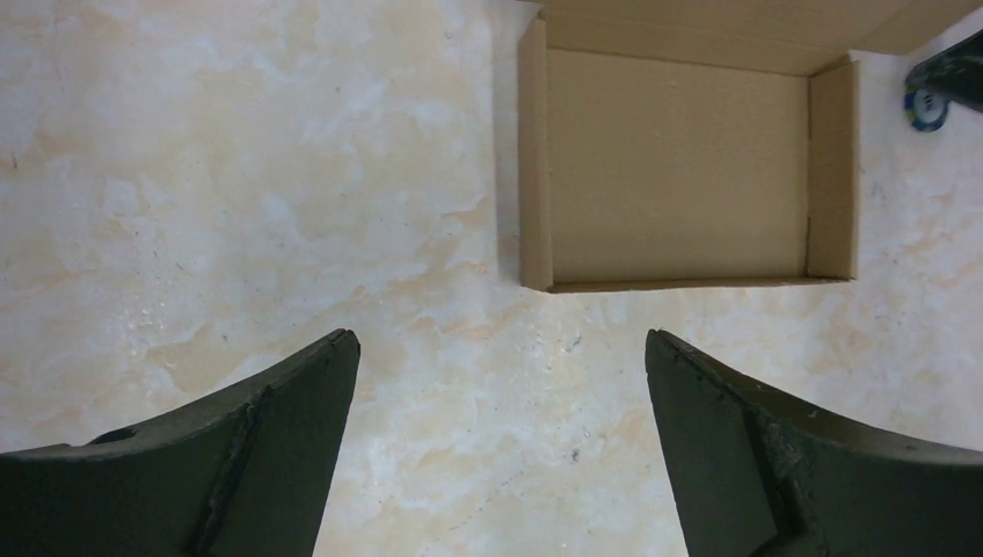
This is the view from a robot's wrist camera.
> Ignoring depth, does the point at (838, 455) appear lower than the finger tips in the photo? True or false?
True
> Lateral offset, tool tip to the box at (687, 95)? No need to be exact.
Right by 112mm
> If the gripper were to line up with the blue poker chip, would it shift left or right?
Right
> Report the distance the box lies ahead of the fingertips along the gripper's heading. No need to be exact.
194mm
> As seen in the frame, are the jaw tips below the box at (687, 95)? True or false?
True
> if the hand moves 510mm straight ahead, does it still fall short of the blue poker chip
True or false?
False
